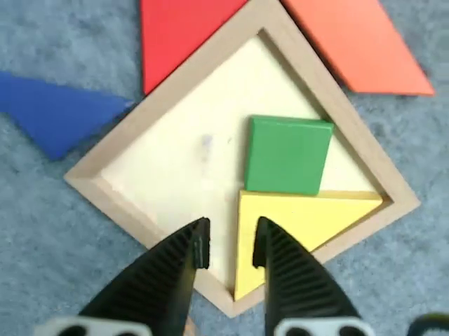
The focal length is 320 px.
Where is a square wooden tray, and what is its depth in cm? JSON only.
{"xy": [127, 203], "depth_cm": 15.8}
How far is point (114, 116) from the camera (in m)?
0.14
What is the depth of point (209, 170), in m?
0.15
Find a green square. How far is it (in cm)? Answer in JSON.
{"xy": [287, 155], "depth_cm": 14.1}
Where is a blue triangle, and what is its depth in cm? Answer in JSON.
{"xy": [57, 113], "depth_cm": 13.5}
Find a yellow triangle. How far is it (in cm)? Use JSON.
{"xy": [295, 224], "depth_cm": 15.7}
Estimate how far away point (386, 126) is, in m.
0.15
